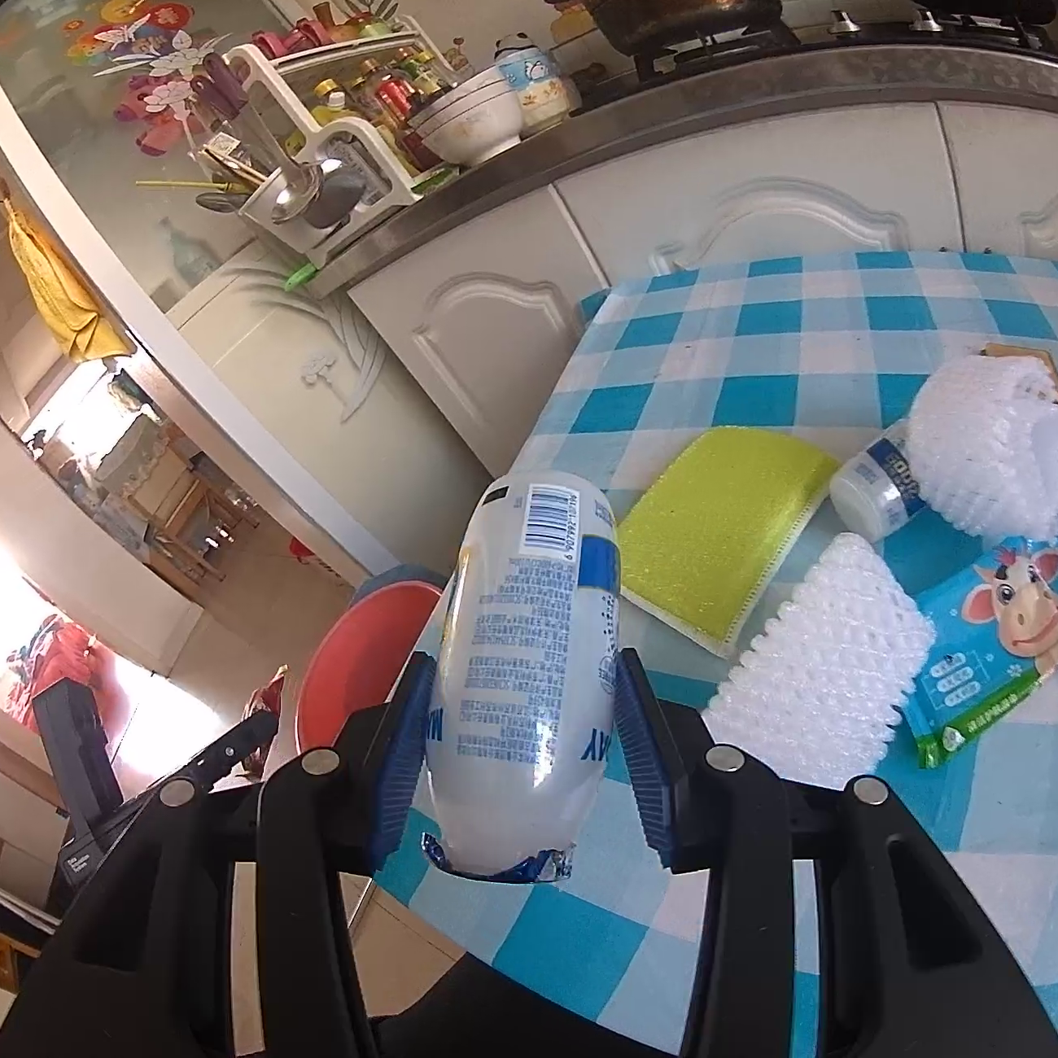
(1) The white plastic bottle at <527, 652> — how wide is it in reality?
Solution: About 0.043 m
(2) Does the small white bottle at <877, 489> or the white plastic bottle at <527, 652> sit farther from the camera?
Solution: The small white bottle
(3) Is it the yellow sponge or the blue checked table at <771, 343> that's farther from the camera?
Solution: The blue checked table
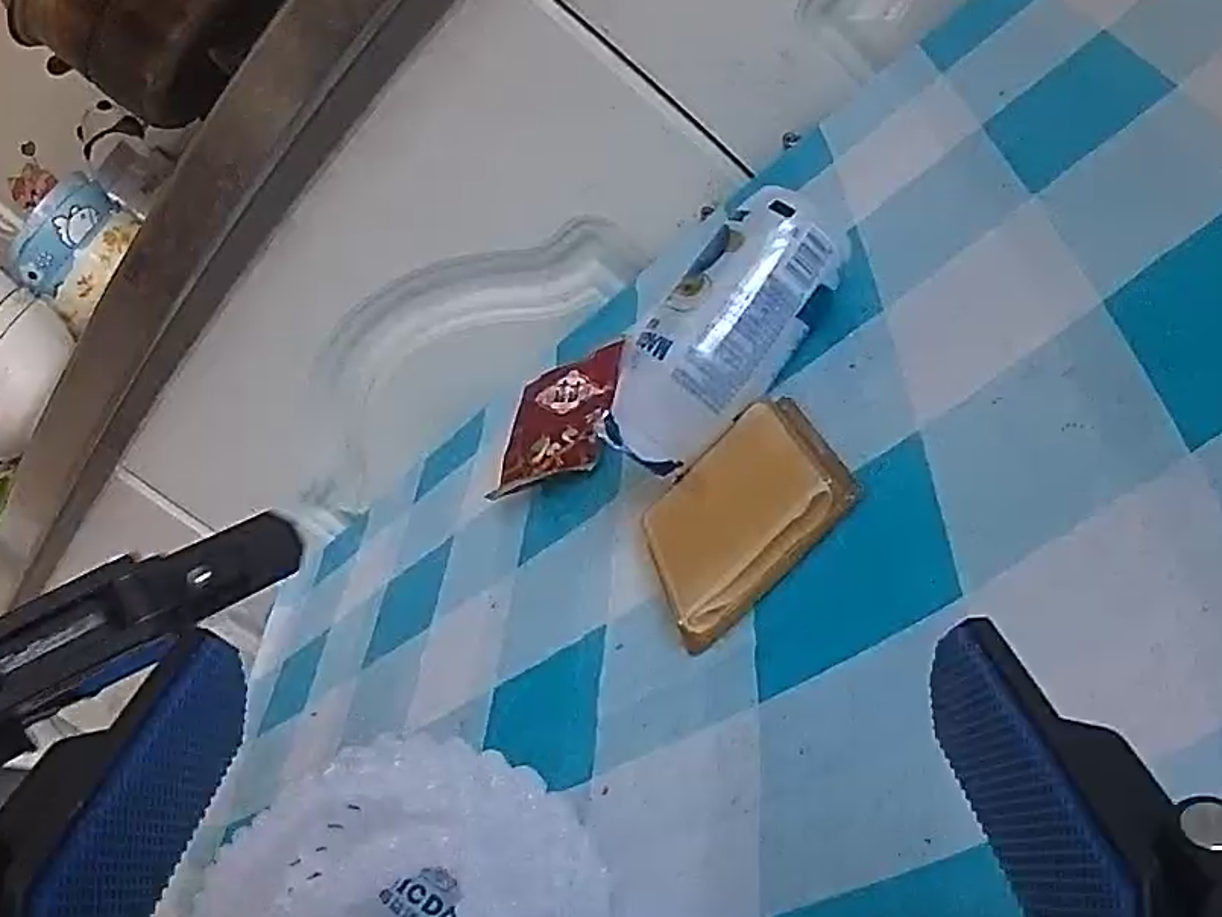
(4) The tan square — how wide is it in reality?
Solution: About 0.062 m
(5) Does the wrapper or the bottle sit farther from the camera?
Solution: The wrapper
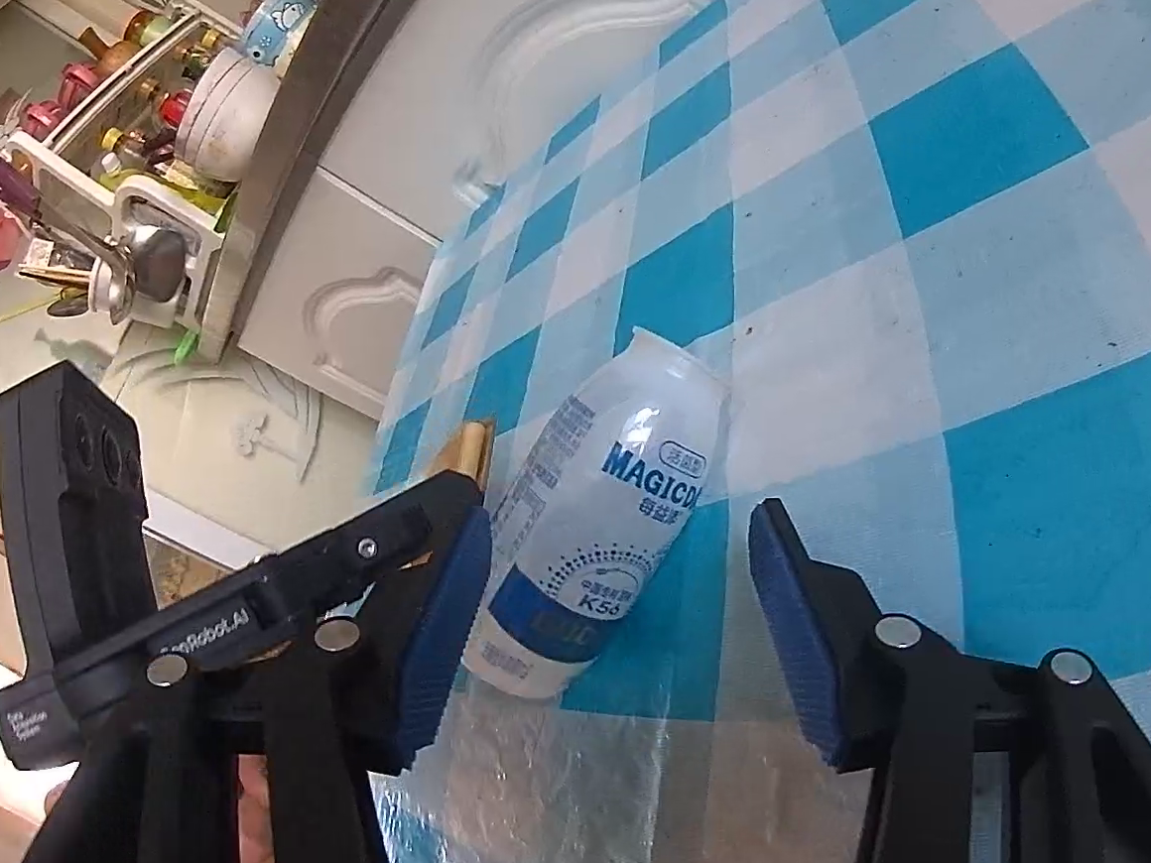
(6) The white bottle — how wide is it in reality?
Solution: About 0.041 m
